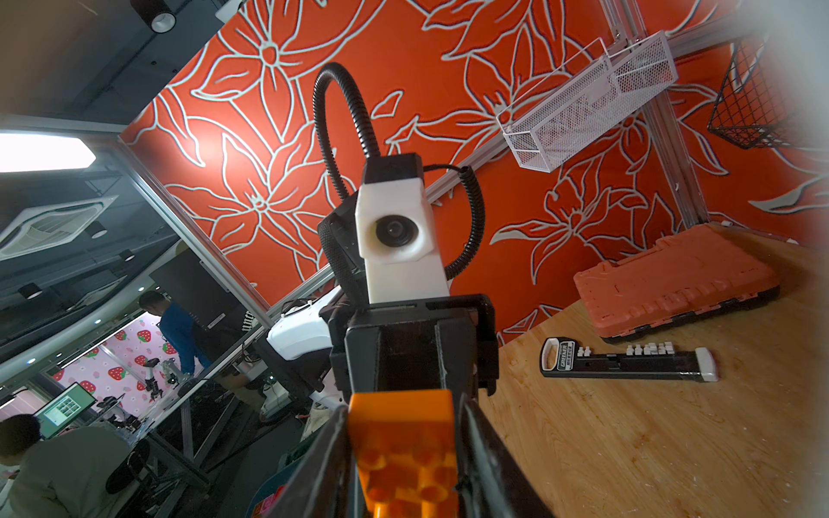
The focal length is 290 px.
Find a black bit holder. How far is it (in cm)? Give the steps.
Pixel: (628, 360)
Edges: (628, 379), (629, 344)
Size in the image = √((629 - 628)² + (379 - 344)²) = 35 px
Actual size ≈ 6.1 cm
Depth = focal length × actual size / size in the image = 290 × 6.1 / 35 = 50.5 cm
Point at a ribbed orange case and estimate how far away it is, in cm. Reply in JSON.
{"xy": [672, 287], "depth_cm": 54.2}
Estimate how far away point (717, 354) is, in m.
0.472
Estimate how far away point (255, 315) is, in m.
0.734
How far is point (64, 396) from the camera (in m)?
2.200
